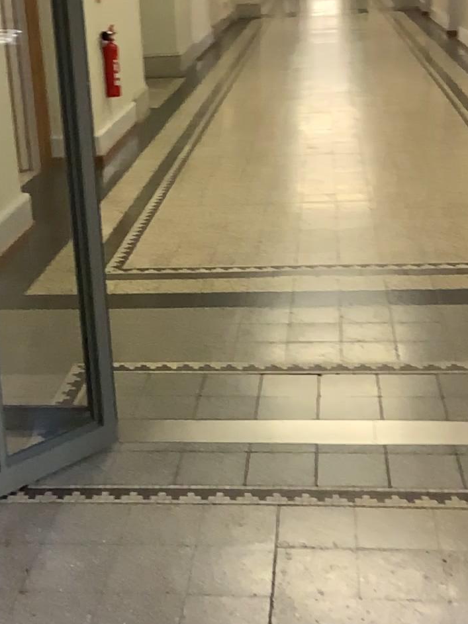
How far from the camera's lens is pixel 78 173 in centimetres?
291

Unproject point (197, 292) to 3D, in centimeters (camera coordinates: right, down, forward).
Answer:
(-16, -8, 452)

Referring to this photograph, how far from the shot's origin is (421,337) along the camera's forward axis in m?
4.00

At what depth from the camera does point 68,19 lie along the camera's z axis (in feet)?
9.04

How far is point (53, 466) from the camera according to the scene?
10.0 feet

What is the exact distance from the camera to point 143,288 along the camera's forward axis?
4572mm

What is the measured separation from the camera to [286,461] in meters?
3.11

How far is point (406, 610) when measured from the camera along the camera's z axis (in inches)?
95.3

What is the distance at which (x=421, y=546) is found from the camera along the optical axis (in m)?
2.66

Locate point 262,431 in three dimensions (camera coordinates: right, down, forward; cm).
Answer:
(9, 37, 330)

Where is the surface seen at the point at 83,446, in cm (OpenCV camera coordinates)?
(-45, 40, 315)

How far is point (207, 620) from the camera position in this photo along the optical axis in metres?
2.41
